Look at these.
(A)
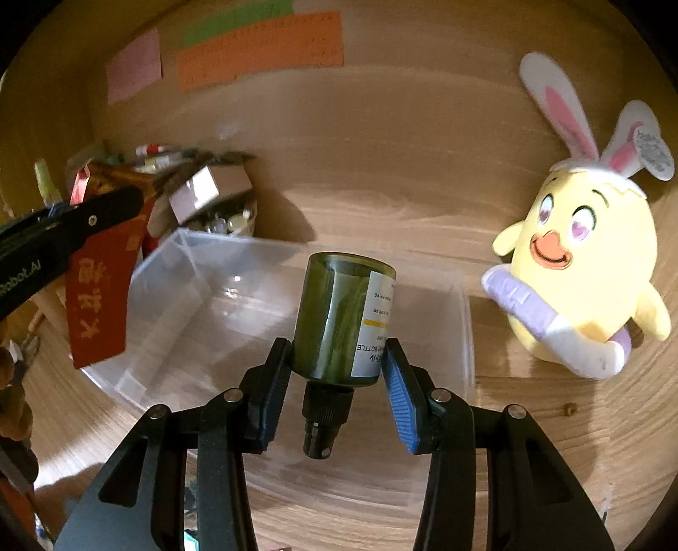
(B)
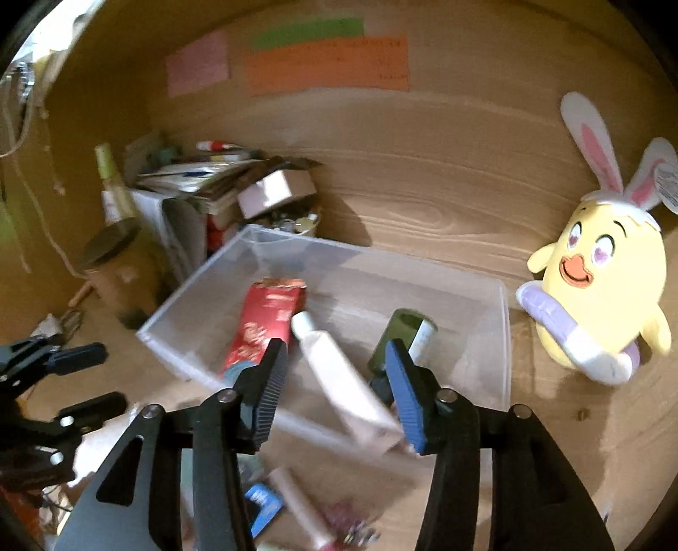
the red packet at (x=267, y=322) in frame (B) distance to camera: 24.0 cm
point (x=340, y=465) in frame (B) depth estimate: 16.0 cm
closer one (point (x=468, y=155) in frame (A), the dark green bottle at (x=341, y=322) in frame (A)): the dark green bottle at (x=341, y=322) in frame (A)
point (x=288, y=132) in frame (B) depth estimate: 29.6 cm
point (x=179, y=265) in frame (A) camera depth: 22.6 cm
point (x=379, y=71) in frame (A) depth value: 18.3 cm
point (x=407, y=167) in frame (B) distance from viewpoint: 27.5 cm
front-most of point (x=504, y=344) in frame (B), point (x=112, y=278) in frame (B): point (x=504, y=344) in frame (B)
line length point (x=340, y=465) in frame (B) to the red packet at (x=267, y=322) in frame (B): 14.3 cm
